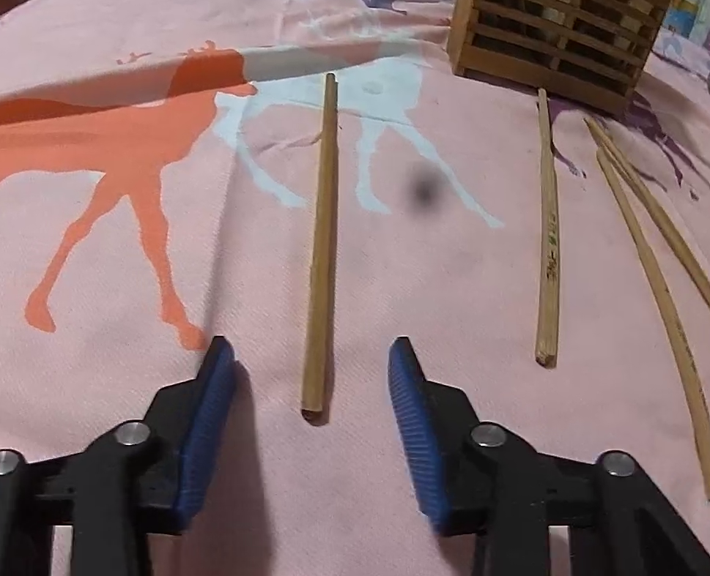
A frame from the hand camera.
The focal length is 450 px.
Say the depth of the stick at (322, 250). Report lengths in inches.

6.2in.

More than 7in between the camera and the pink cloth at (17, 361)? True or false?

False.

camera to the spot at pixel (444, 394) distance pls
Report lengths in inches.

3.9in.

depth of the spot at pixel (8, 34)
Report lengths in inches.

9.2in.

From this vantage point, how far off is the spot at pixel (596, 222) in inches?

7.9in.

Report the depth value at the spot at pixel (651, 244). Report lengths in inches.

7.8in.

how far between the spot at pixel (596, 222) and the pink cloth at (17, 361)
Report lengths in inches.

9.8in.

